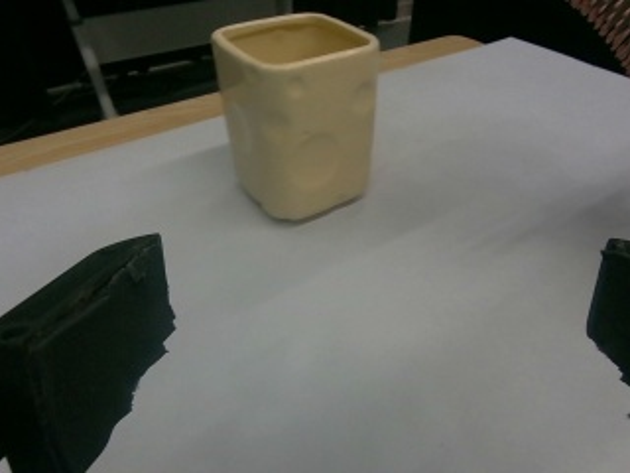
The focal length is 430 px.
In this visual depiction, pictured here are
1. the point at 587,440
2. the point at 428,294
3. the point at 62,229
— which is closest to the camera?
the point at 587,440

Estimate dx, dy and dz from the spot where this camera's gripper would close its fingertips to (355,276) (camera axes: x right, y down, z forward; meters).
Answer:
(0.009, 0.017, 0.150)

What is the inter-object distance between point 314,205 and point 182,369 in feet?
0.430

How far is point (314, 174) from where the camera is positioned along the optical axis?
27.2cm

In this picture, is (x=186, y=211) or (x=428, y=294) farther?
(x=186, y=211)

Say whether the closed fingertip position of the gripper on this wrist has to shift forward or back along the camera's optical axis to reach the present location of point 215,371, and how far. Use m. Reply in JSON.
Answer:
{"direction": "forward", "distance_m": 0.106}

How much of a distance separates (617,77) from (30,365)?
0.602 meters

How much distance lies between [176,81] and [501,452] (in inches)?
82.48

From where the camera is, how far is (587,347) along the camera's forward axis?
220 mm

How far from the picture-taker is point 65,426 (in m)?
0.063

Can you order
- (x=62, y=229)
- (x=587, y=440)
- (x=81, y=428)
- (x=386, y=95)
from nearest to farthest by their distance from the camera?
1. (x=81, y=428)
2. (x=587, y=440)
3. (x=62, y=229)
4. (x=386, y=95)

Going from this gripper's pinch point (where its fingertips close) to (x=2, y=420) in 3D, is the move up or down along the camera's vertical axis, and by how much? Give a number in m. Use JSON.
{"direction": "down", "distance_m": 0.018}

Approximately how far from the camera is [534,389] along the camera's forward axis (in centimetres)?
20.4

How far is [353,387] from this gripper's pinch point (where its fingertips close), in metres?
0.117

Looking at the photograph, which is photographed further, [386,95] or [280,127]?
[386,95]

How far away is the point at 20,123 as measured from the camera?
5.501 feet

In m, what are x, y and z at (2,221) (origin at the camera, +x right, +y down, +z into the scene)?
(-0.219, -0.010, 0.311)

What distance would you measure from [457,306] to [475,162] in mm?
159

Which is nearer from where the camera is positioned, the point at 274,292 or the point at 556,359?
the point at 556,359

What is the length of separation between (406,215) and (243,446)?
0.606 feet

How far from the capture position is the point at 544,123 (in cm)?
40.0

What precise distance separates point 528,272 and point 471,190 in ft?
0.290

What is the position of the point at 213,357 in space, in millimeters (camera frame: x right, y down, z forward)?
(-52, 63, 225)

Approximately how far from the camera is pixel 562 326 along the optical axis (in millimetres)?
231

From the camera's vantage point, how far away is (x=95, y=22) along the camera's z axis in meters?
1.458

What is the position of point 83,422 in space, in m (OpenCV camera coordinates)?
(-0.035, 0.028, 0.066)

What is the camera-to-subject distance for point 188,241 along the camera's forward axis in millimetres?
291
